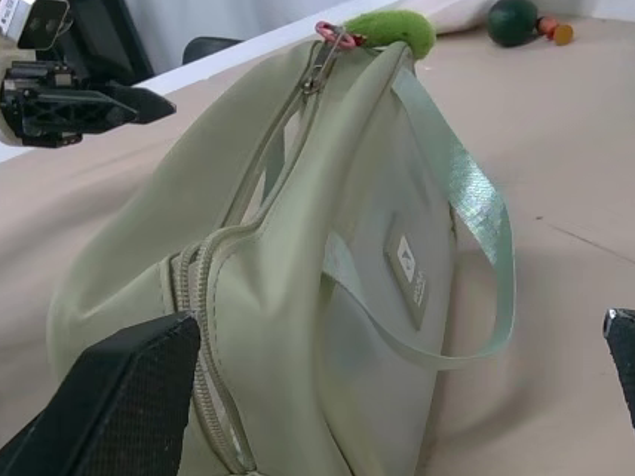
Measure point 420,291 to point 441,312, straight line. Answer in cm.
Roughly 3.3cm
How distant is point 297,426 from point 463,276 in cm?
Roughly 20.6cm
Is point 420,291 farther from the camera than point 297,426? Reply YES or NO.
YES
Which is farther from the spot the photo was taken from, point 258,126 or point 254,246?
Point 258,126
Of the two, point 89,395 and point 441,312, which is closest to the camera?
Point 89,395
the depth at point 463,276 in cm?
Roughly 35.7cm
